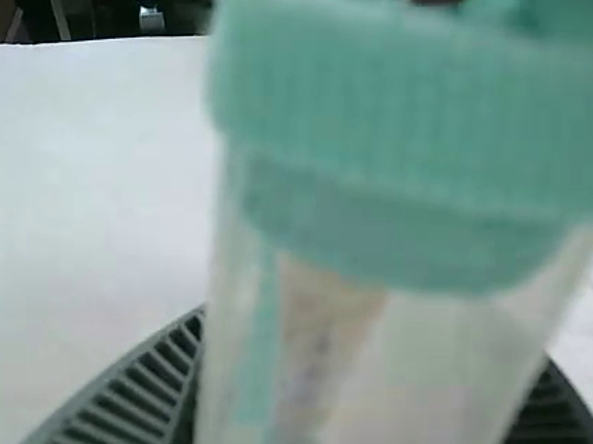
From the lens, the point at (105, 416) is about 9.2 cm away.
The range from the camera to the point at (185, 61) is 42.9 cm.
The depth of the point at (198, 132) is 37.4 cm.
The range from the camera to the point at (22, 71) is 43.0 cm.
